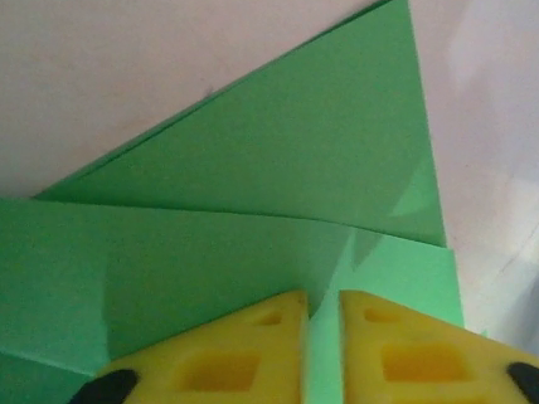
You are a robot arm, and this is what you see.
Question: How far the fingers are from the green paper at (319,137)? A rough figure will do.
Answer: 3 cm.

